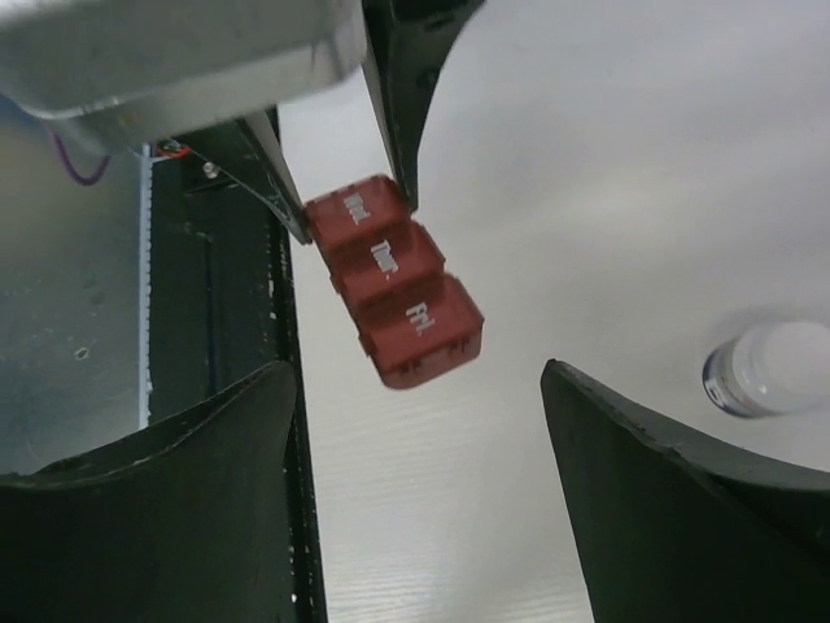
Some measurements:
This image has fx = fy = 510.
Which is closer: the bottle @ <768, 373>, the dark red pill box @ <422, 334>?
That's the dark red pill box.
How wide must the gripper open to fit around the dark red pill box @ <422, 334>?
About 39 millimetres across.
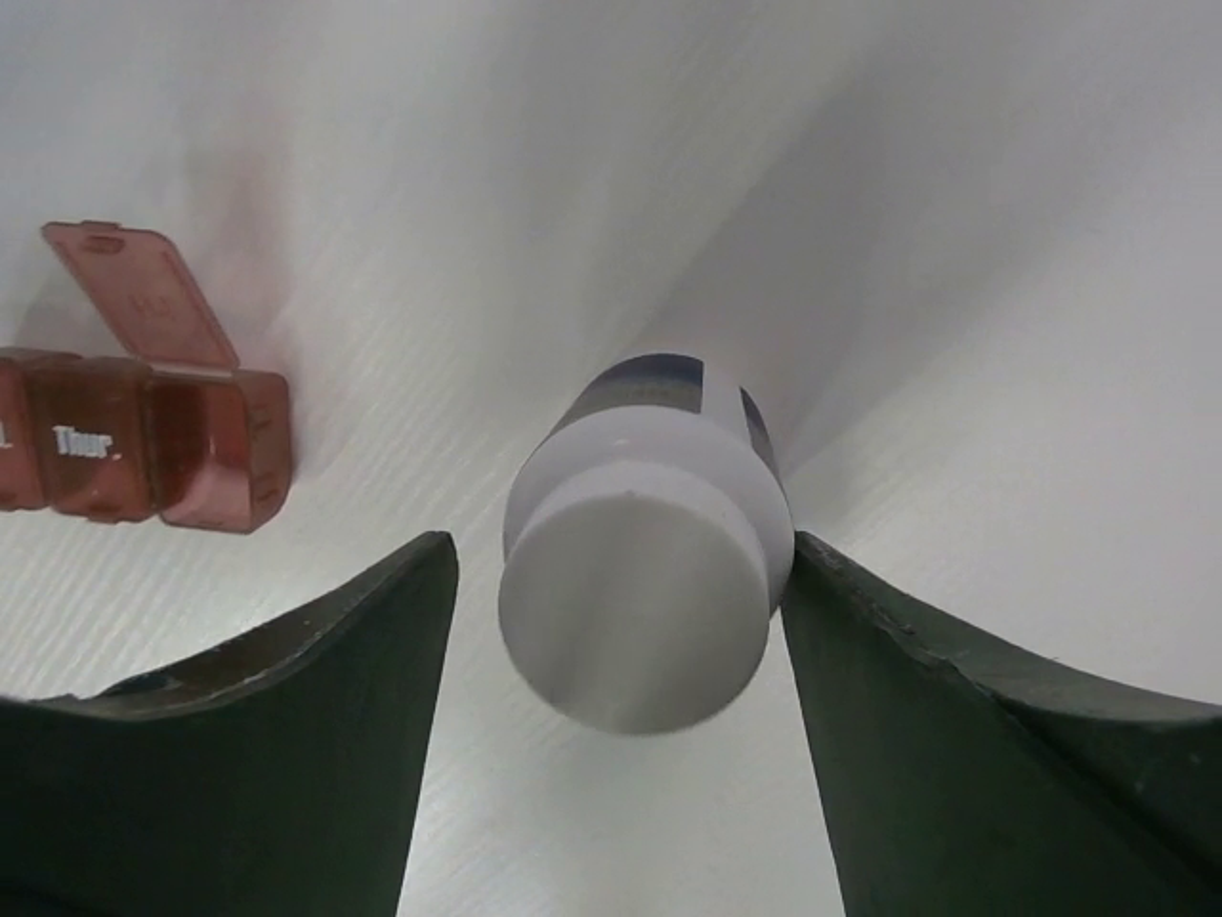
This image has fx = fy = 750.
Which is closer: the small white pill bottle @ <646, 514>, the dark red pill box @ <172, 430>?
That's the small white pill bottle.
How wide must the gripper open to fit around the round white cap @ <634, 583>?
About 38 millimetres across.
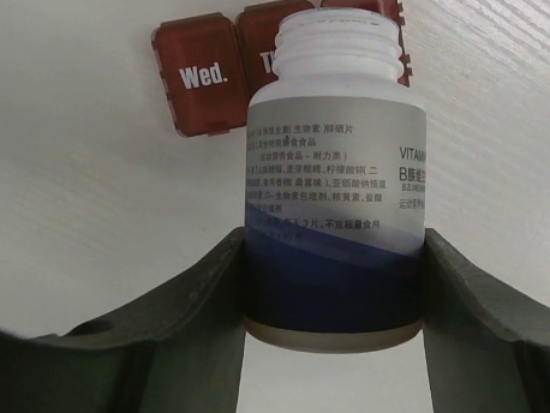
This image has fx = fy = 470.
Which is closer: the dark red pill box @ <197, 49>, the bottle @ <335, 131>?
That's the bottle.
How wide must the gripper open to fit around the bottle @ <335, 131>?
About 47 millimetres across.
